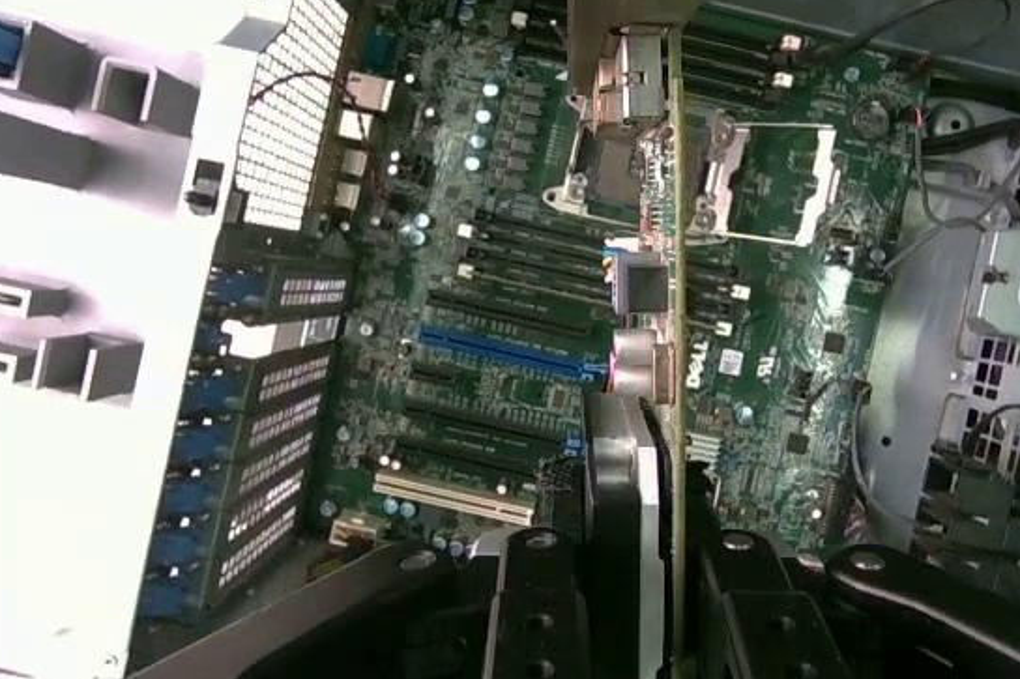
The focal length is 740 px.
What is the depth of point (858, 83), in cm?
40.6
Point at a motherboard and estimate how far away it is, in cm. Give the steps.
Pixel: (483, 204)
Edge pixels: (342, 239), (875, 329)
Size in pixels = √((875 − 342)² + (329 − 239)²) = 541 px
True size ≈ 29.6 cm
Distance from the camera = focal length × true size ÷ size in pixels = 740 × 29.6 ÷ 541 = 40.5 cm
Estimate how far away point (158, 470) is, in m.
0.252
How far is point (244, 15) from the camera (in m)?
0.268
